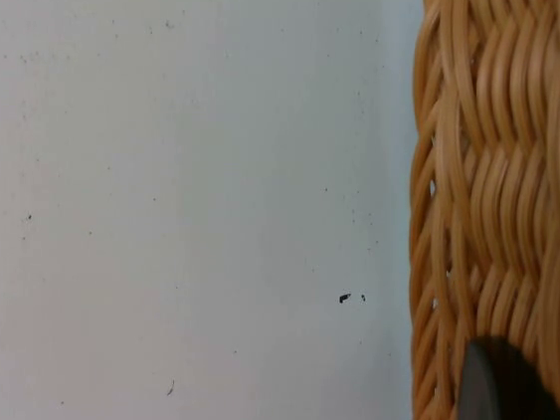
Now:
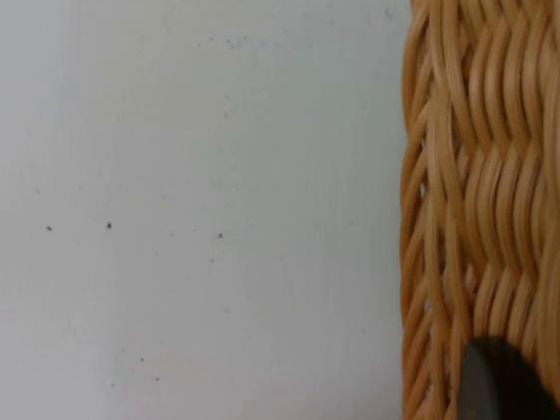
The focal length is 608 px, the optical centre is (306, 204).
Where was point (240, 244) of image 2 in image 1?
[48, 223]
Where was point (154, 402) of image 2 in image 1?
out of view
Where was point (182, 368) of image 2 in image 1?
[5, 329]
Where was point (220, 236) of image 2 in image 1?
[28, 217]
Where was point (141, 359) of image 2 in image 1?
out of view
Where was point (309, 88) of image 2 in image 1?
[98, 91]
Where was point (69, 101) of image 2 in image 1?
out of view
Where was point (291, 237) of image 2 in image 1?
[96, 214]
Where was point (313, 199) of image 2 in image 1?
[113, 182]
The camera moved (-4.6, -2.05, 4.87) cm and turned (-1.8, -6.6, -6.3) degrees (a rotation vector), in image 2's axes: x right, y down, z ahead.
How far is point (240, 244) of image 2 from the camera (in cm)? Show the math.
Match in image 1: (48, 223)
Lens distortion: small
Corrected for the turn = (48, 223) rotated by (1.8, 6.6, 6.3) degrees = (127, 180)
Parallax in x = 127 - 240 = -113 px
Pixels from centre = 127 - 306 = -179 px
Depth = (focal length * move right - pixels from centre * move ahead) / parallax = (608 * (-4.6) - (-179) * 4.87) / (-113) = (-2796.8 - (-871.73)) / (-113) = -1925.07 / (-113) = 17.0 cm
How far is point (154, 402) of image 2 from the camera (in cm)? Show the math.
Match in image 1: out of view, so can't triangulate
Depth by eye: about 16.8 cm
